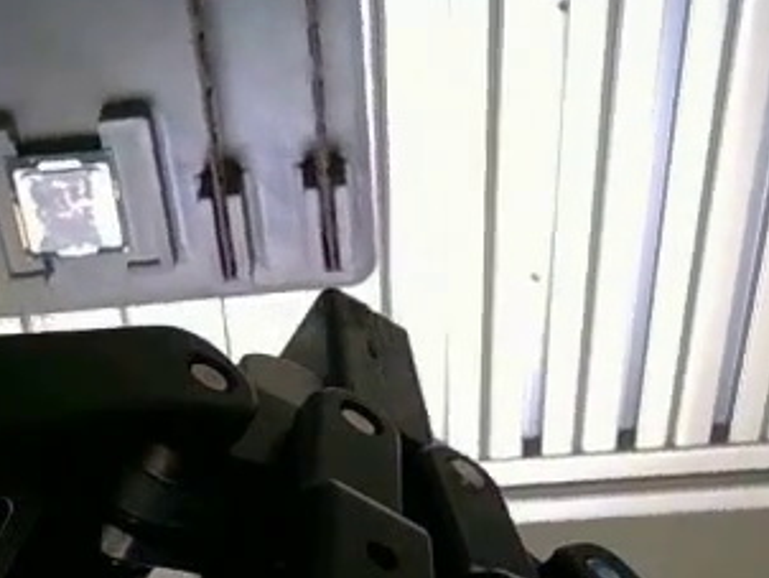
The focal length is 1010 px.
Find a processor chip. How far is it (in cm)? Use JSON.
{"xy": [70, 217], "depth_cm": 34.8}
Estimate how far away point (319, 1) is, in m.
0.320
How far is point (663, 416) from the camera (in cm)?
41.8
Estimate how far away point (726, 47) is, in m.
0.338
